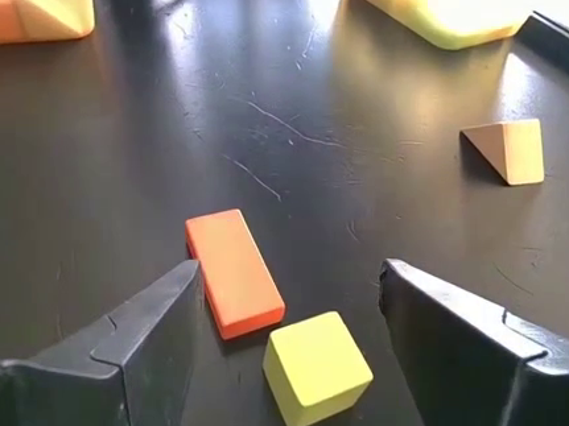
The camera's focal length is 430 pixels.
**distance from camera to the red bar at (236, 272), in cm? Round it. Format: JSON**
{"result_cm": 20}

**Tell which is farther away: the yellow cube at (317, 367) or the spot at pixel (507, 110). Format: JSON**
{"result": "spot at pixel (507, 110)"}

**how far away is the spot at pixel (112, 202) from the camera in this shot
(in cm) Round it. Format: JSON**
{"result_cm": 24}

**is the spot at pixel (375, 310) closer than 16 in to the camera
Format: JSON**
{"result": true}

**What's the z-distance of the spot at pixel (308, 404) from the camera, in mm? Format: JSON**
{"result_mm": 148}

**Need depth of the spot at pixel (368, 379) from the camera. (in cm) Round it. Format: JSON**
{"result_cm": 16}

